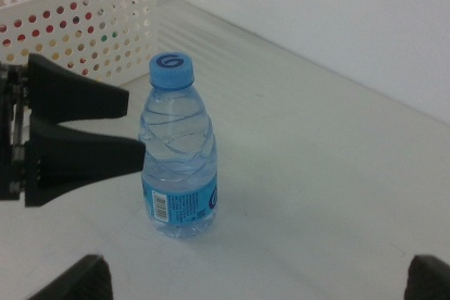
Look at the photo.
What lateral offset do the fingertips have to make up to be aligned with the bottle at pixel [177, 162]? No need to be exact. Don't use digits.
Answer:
five centimetres left
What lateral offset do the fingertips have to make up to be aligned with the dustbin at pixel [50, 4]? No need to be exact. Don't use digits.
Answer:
nineteen centimetres left
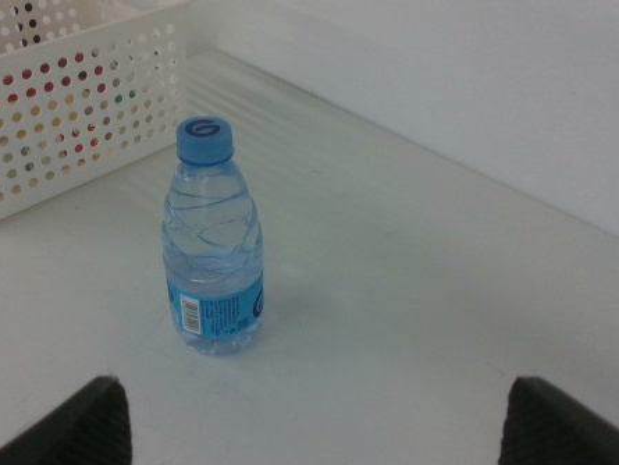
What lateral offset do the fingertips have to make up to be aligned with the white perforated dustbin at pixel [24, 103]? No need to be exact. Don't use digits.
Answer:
twenty-one centimetres left
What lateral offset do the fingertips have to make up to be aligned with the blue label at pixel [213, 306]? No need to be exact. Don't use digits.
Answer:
five centimetres left
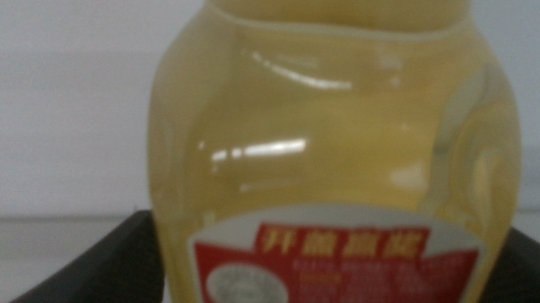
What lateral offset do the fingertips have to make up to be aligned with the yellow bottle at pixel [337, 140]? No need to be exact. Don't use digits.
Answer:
two centimetres right
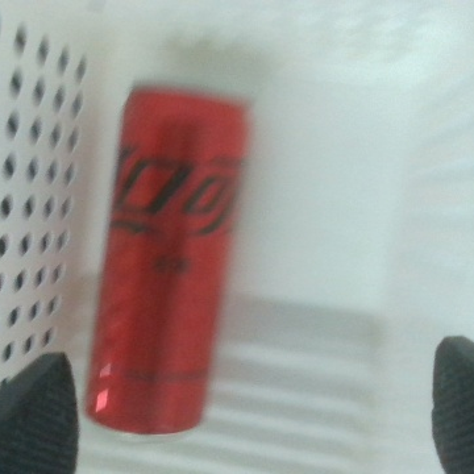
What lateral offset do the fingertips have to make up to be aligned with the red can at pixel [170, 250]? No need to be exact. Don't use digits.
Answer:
three centimetres left
